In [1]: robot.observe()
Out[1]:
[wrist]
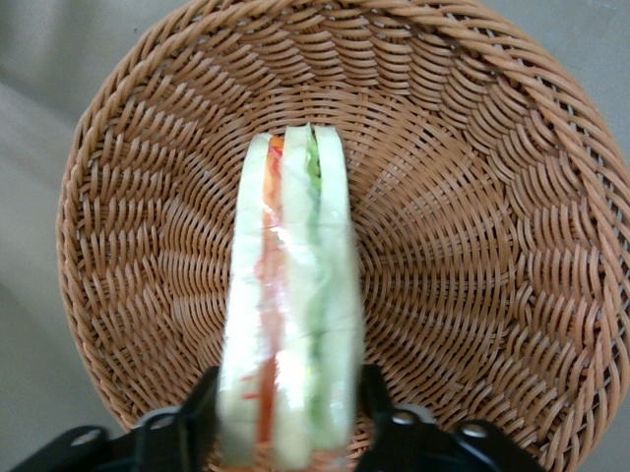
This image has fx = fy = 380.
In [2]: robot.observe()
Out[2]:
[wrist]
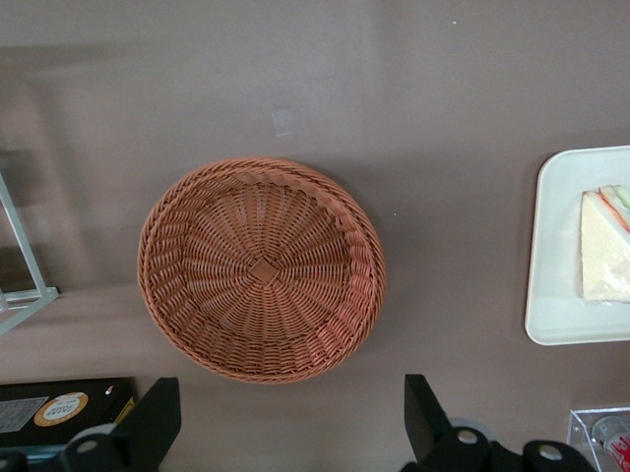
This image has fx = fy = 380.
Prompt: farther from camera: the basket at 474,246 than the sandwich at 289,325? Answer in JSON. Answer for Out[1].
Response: {"value": true}

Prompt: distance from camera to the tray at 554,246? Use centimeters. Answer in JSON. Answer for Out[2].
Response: {"value_cm": 48.7}

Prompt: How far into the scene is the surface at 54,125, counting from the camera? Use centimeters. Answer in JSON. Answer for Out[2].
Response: {"value_cm": 46.2}

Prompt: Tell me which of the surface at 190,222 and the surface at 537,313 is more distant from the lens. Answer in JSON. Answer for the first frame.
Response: {"value": "surface at 190,222"}

